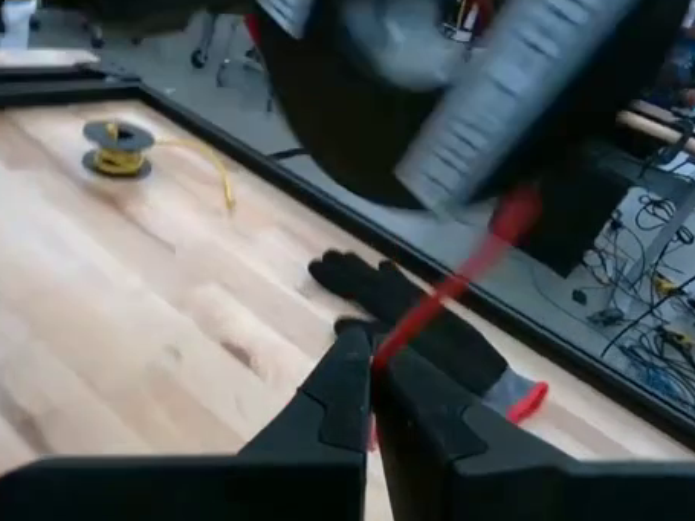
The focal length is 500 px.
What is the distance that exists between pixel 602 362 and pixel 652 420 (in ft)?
0.20

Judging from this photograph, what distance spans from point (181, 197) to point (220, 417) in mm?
265

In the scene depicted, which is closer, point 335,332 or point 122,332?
point 122,332

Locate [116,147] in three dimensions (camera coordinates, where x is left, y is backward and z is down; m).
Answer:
(0.225, -0.472, -0.110)

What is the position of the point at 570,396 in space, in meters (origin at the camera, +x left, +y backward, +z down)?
(-0.191, -0.431, 0.117)

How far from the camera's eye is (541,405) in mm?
407

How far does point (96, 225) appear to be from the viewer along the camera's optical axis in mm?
414

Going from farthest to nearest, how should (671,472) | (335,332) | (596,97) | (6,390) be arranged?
(335,332), (6,390), (596,97), (671,472)

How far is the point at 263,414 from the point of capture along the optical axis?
1.030 feet

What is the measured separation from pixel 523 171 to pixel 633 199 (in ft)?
9.00

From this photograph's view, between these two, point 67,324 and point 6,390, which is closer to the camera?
point 6,390

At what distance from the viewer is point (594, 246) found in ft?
8.58

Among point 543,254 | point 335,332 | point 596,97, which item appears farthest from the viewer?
point 543,254

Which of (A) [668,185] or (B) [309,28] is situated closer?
(B) [309,28]

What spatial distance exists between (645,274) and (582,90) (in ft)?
9.26

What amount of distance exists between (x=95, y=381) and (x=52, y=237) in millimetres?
153

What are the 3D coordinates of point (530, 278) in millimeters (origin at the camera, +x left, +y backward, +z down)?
(-830, -2292, 84)

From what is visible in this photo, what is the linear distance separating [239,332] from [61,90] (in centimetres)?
41.6

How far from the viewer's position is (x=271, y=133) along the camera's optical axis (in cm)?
275.3

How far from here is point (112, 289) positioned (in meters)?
0.36

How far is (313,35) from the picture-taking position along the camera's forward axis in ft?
0.30

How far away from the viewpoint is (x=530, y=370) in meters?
0.44

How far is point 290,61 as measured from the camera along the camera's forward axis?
0.10 m
